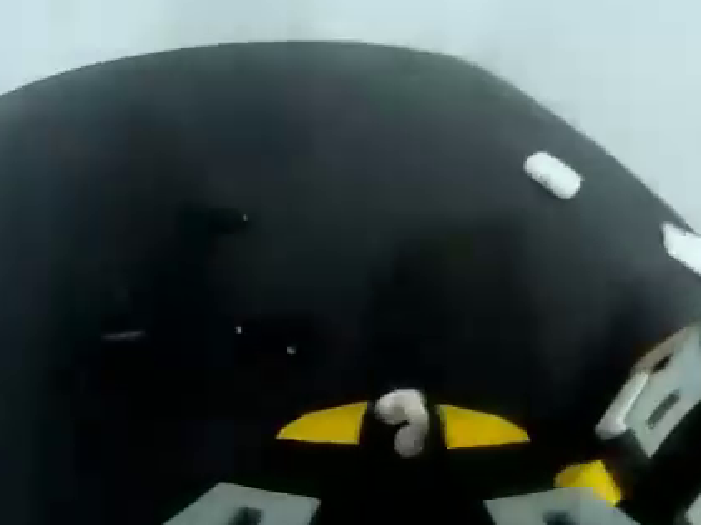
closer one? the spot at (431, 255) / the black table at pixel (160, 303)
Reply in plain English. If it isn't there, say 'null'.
It looks like the black table at pixel (160, 303) is nearer.
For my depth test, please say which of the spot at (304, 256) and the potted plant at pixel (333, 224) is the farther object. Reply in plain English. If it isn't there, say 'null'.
null
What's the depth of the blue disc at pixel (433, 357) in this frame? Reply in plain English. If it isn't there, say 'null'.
null
